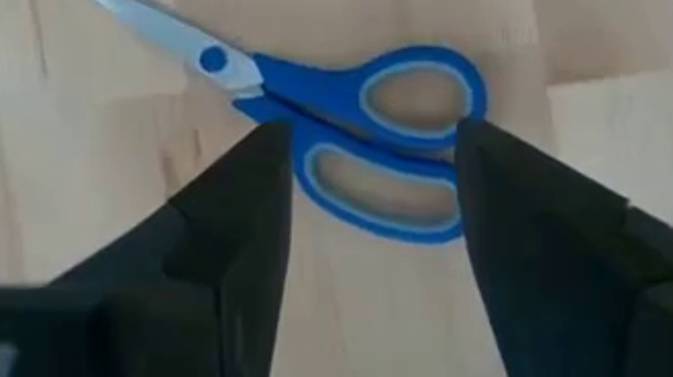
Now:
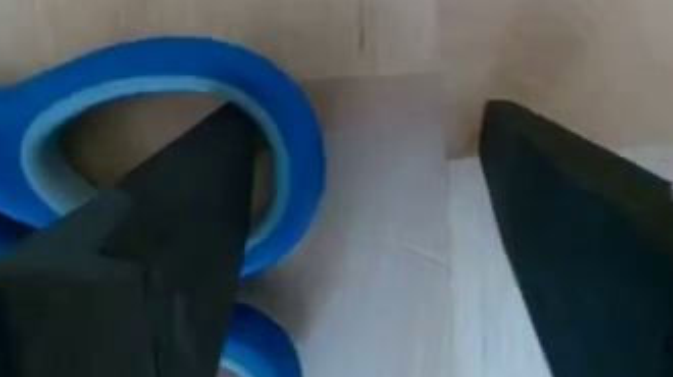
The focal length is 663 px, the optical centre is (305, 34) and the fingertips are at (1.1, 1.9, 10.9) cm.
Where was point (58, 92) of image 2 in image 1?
[373, 70]
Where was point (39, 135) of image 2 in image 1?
[366, 89]
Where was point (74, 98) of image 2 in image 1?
[380, 72]
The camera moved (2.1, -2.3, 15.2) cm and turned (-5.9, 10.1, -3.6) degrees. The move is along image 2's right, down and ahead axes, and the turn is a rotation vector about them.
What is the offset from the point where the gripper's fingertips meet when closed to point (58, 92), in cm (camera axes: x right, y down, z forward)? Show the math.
Match in image 1: (373, 70)
Lens distortion: small
Corrected for the turn = (373, 70) rotated by (5.9, -10.1, 3.6) degrees = (256, 2)
Disparity in x = 256 - 58 = 198 px
Pixels from centre = 256 - 305 = -49 px
Depth = (focal length * move right - pixels from centre * move ahead) / disparity = (663 * 2.1 - (-49) * 15.2) / 198 = (1392.3 - (-744.8)) / 198 = 2137.1 / 198 = 10.8 cm
Right of the camera = (x - centre x) * depth / focal length = (58 - 305) * 10.8 / 663 = -4.0 cm
Down from the camera = (y - centre y) * depth / focal length = (92 - 34) * 10.8 / 663 = 0.9 cm
Offset = (right, down, depth) - fingertips = (-4.0, 0.9, 10.8) - (1.1, 1.9, 10.9) = (-5.1, -1.0, -0.1) cm
Is that point where the fingertips would close? no
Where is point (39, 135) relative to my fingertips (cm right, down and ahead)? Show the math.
Match in image 1: (366, 89)
Lens distortion: small
Corrected for the turn = (366, 89) rotated by (5.9, -10.1, 3.6) degrees = (247, 20)
Disparity in x = 247 - 39 = 208 px
Pixels from centre = 247 - 305 = -58 px
Depth = (focal length * move right - pixels from centre * move ahead) / disparity = (663 * 2.1 - (-58) * 15.2) / 208 = (1392.3 - (-881.6)) / 208 = 2273.9 / 208 = 10.9 cm
Right of the camera = (x - centre x) * depth / focal length = (39 - 305) * 10.9 / 663 = -4.4 cm
Down from the camera = (y - centre y) * depth / focal length = (135 - 34) * 10.9 / 663 = 1.7 cm
Offset = (right, down, depth) - fingertips = (-4.4, 1.7, 10.9) - (1.1, 1.9, 10.9) = (-5.5, -0.2, 0.0) cm
Is that point where the fingertips would close? no
